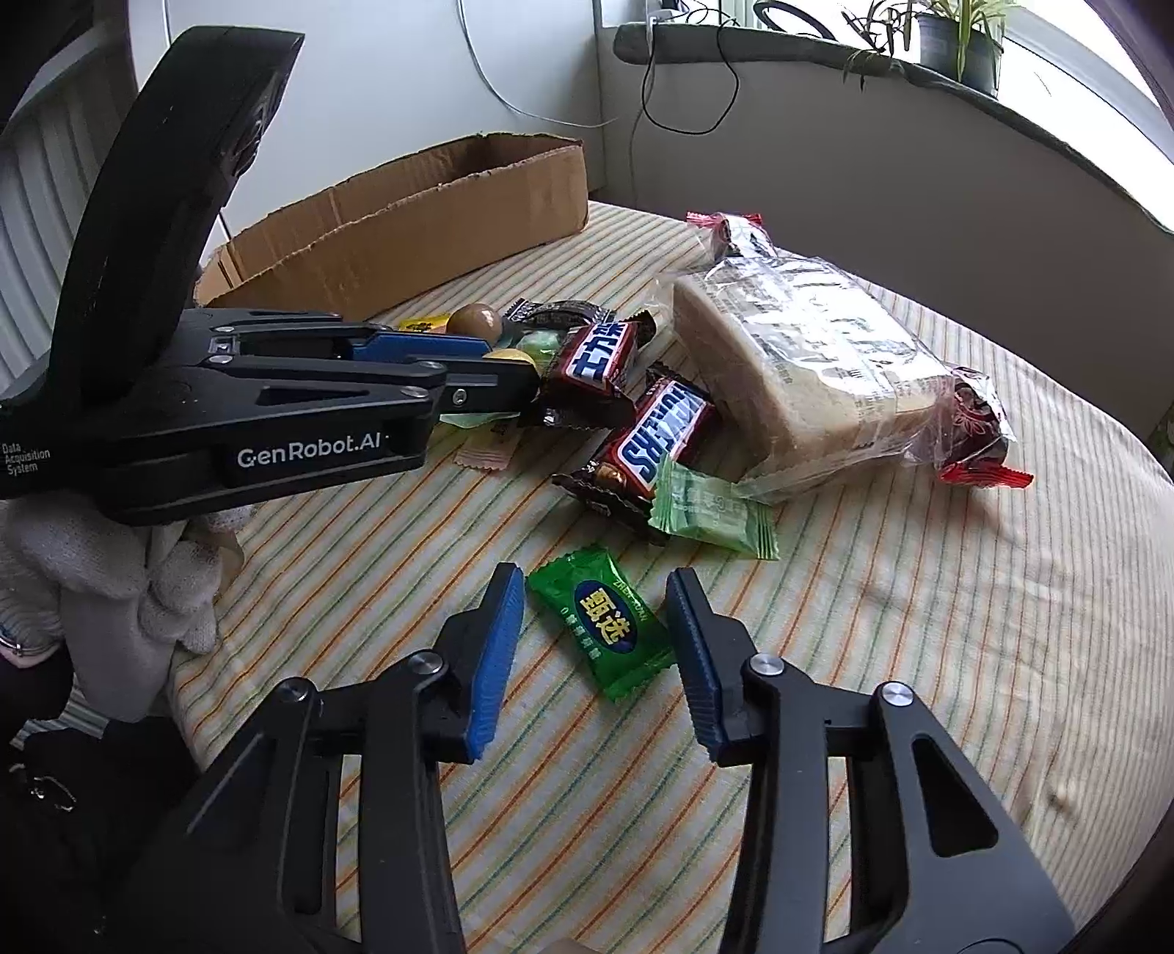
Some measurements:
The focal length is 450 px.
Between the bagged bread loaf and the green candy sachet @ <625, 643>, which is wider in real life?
The bagged bread loaf.

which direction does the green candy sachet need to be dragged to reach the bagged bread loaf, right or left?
Right.

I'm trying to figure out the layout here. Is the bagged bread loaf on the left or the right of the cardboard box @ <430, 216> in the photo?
Right.

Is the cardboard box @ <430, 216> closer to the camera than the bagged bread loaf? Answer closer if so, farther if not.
Farther.

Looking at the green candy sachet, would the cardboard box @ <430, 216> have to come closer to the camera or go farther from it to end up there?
Closer.

